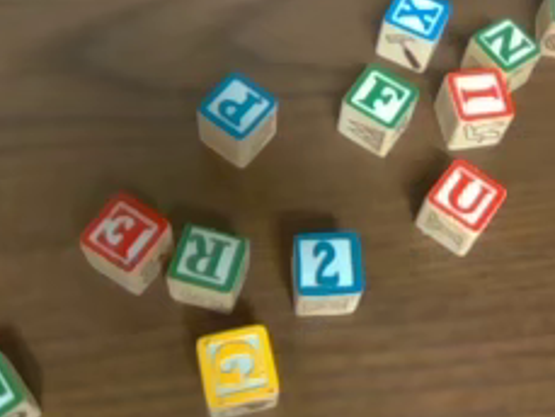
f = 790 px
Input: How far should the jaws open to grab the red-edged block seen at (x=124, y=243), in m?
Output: About 0.037 m
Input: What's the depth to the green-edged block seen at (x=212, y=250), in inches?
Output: About 13.9 in
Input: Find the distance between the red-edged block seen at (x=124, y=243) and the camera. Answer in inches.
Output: About 13.8 in
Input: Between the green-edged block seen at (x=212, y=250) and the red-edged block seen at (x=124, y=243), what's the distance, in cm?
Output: About 3.9 cm
